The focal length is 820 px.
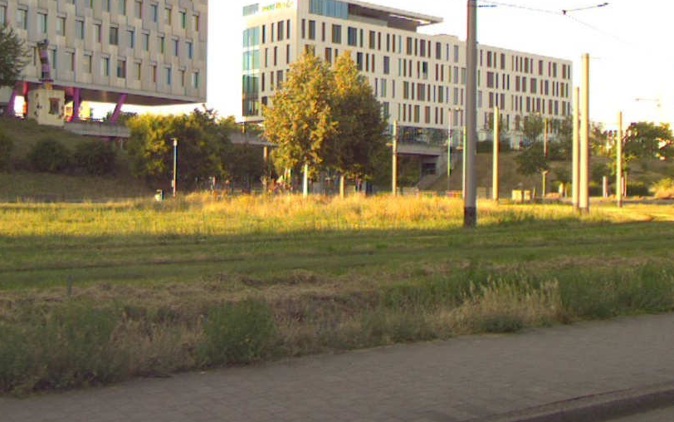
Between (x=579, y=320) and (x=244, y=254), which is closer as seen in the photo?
(x=579, y=320)

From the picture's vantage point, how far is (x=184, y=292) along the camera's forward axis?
898 centimetres

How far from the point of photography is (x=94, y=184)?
5914 cm

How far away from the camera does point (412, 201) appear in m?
30.5

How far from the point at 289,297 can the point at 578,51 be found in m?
27.5

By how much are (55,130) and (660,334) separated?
6421 centimetres

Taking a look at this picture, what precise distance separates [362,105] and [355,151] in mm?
3055

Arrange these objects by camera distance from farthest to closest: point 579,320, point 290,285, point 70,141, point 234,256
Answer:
point 70,141, point 234,256, point 290,285, point 579,320

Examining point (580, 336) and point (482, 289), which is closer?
point (580, 336)

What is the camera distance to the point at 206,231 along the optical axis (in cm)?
1836

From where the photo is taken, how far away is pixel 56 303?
7785 millimetres

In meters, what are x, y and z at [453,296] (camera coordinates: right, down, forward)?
(1.37, 0.99, 10.43)

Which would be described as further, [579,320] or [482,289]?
[482,289]

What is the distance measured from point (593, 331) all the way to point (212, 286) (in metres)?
4.02

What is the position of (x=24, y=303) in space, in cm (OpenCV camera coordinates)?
(-304, 88, 764)

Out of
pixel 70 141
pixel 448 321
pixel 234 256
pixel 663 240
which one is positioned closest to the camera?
pixel 448 321

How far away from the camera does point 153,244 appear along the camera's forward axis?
1401 centimetres

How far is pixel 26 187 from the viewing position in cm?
5430

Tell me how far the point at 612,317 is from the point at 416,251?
5.28m

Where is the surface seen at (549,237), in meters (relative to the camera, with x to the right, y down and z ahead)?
(4.23, 0.50, 17.82)

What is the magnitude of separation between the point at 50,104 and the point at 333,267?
62.5 meters

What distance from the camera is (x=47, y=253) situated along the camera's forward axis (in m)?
11.8

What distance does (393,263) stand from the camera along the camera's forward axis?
11645 mm
